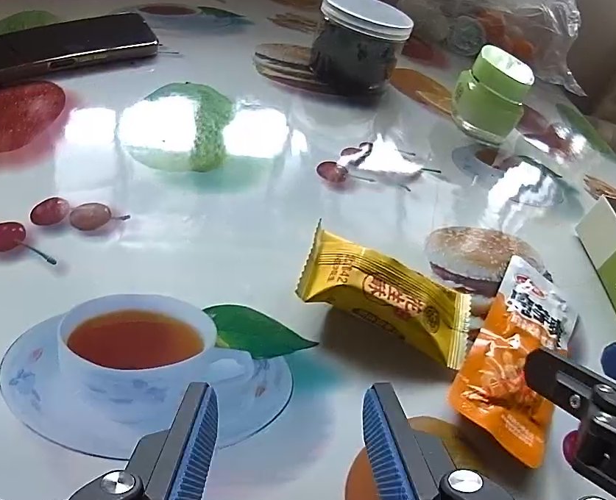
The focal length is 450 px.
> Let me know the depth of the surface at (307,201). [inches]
9.1 inches.
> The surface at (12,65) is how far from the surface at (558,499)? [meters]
0.400 meters.
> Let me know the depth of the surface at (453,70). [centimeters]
42.5 centimeters.
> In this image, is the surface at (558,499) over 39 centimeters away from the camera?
No.
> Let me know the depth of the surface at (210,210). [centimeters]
21.0 centimeters.
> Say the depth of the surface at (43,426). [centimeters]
12.7 centimeters.
